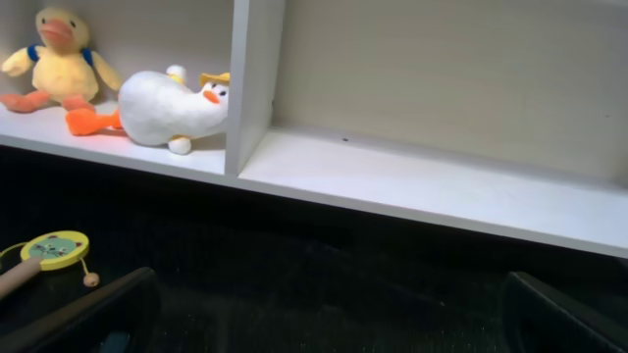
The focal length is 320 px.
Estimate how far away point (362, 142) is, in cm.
46.6
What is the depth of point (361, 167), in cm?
38.5
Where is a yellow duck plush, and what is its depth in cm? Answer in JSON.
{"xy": [66, 63], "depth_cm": 37.7}
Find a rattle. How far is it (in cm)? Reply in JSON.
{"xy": [57, 249], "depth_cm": 29.3}
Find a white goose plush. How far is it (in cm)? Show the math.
Position in the image: (169, 116)
Opposite edges: (142, 144), (153, 71)
Size in the image = sqrt((153 - 142)^2 + (144 - 71)^2) = 74 px
True size ≈ 7.5 cm
Depth = focal length * true size / size in the image = 320 * 7.5 / 74 = 32.4 cm
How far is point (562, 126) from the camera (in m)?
0.48
